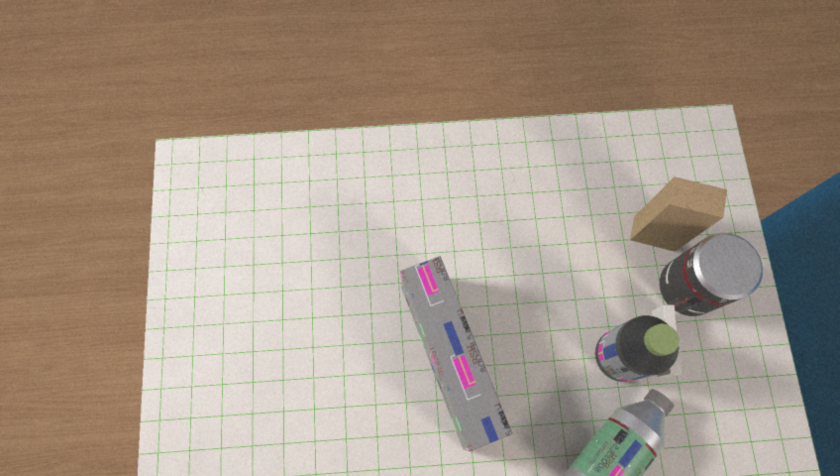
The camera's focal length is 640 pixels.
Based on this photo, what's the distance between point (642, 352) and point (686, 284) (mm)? 113 millimetres
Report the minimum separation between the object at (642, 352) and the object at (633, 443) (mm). 15 millimetres
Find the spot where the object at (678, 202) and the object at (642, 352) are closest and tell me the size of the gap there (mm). 113 millimetres
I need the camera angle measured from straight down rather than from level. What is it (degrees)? 17 deg
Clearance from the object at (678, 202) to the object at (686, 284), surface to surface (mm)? 9 millimetres
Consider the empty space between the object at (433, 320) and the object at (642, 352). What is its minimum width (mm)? 138 millimetres
